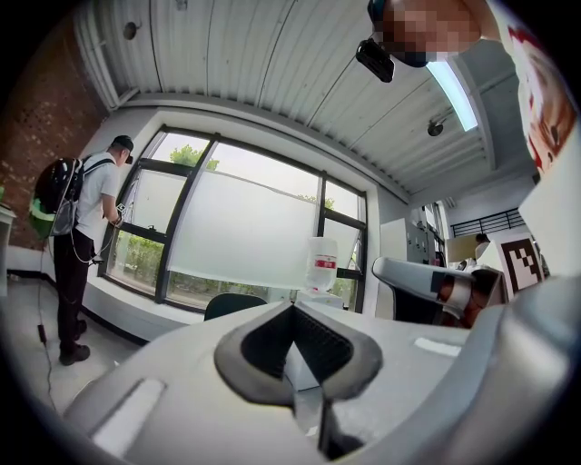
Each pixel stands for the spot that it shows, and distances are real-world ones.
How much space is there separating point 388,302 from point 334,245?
121.9cm

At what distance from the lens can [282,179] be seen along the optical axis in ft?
5.91

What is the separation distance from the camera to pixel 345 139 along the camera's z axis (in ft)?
5.44

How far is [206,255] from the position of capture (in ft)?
4.31

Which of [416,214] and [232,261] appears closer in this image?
[232,261]

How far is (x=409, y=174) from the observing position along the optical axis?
1911 millimetres

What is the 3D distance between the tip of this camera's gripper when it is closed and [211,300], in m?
0.92

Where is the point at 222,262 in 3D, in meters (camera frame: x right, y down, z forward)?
(-0.744, 0.303, 1.365)

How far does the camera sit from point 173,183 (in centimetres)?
128.7

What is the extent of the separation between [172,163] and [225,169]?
686 millimetres

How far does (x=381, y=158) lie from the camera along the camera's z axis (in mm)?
1801

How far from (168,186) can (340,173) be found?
236.6cm

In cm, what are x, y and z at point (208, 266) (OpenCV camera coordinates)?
(-88.7, 34.7, 130.1)

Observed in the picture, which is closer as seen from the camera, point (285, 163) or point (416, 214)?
point (285, 163)

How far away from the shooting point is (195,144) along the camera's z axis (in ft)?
4.77

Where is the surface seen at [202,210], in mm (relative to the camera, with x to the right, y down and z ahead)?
(-1003, -265, 1372)

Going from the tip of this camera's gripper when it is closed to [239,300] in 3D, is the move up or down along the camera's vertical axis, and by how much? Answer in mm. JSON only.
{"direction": "down", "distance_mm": 379}

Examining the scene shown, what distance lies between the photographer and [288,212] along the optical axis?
1736 millimetres

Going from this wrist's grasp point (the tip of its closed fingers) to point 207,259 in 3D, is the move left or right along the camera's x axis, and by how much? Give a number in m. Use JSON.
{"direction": "left", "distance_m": 0.908}

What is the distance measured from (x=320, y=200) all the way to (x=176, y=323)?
6.819 ft

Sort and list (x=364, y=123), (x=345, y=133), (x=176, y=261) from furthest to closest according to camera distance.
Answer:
(x=345, y=133) > (x=364, y=123) > (x=176, y=261)

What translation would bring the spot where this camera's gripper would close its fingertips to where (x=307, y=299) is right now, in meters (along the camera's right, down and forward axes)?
(0.103, 0.430, 0.841)

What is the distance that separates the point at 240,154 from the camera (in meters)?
1.65

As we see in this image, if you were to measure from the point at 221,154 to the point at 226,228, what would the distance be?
3.327ft

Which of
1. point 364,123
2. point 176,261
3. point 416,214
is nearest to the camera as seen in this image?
point 176,261

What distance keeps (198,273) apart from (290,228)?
116.9cm

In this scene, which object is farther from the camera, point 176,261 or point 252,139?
point 252,139
